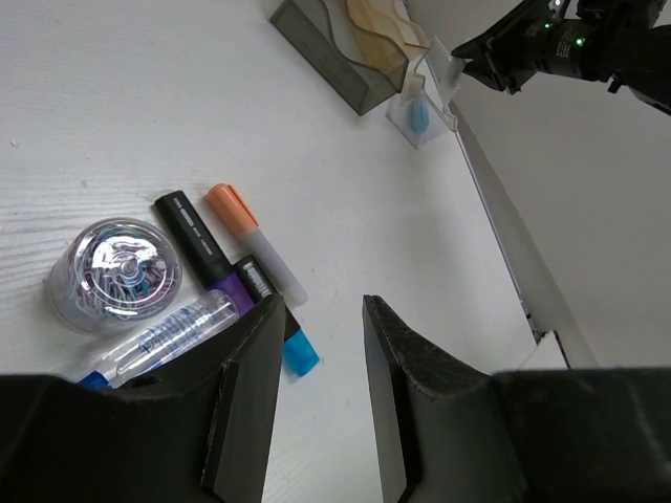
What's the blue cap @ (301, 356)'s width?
2.3 centimeters.
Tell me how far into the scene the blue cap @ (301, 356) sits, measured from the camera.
32.7 centimeters.
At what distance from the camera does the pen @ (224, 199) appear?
32.3 centimeters.
